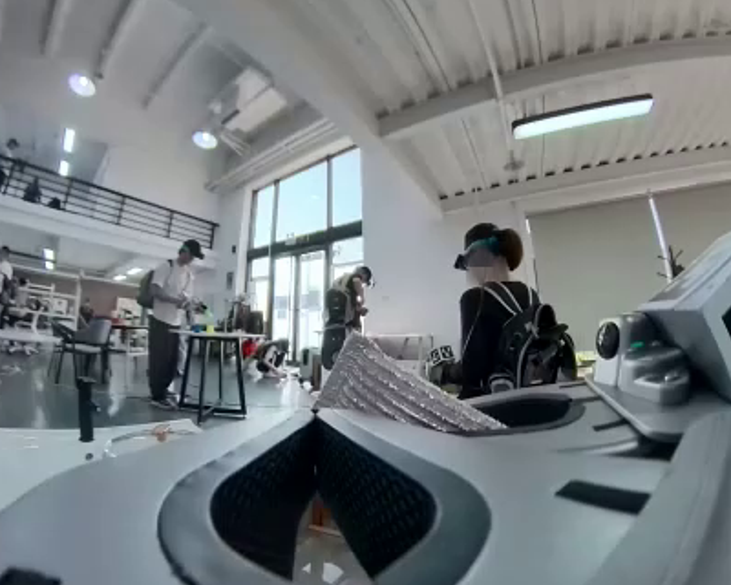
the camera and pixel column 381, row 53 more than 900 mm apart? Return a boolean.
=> true
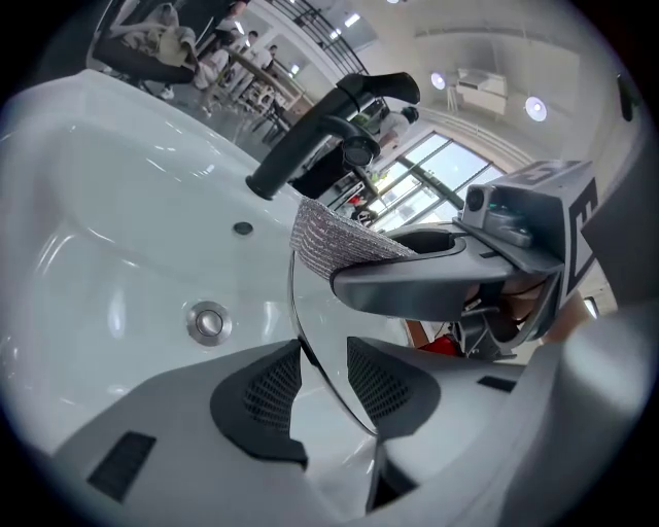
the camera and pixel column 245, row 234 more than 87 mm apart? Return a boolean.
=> true
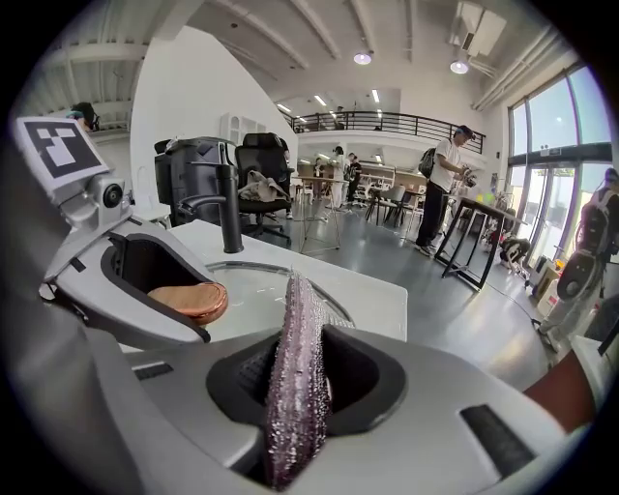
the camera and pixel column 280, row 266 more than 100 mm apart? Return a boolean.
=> true
